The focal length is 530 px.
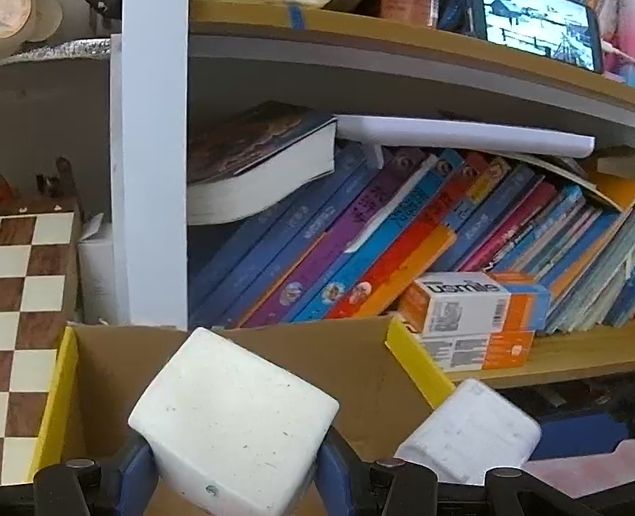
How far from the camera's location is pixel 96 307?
0.414 meters

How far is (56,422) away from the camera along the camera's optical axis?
245 mm

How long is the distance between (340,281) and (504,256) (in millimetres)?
175

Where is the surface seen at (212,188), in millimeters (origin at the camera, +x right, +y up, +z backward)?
(-74, 50, -374)

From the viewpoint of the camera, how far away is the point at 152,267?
33.4 cm

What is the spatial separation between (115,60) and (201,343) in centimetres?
24.1

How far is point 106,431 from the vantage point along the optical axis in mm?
356

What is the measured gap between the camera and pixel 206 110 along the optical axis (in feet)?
1.921

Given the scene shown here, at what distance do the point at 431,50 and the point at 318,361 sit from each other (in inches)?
9.83

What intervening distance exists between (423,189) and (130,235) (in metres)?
0.265

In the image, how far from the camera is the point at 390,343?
1.279 ft

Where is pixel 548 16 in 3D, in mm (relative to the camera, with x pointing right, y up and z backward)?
(218, 223, -423)

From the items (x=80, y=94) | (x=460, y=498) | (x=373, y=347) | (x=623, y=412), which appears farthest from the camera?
(x=80, y=94)

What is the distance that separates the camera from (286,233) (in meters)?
0.454

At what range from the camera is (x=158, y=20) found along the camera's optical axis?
28.2 cm

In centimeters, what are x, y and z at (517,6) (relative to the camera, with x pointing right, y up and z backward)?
(18.4, 22.5, -41.5)

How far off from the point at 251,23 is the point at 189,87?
0.928 feet

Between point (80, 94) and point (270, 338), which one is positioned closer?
point (270, 338)

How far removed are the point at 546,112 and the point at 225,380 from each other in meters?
0.664

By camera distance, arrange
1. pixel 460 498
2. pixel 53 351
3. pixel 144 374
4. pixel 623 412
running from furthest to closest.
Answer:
1. pixel 144 374
2. pixel 53 351
3. pixel 623 412
4. pixel 460 498

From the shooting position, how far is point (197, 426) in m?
0.131

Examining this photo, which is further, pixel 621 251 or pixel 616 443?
pixel 621 251

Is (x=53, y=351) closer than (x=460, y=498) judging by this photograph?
No
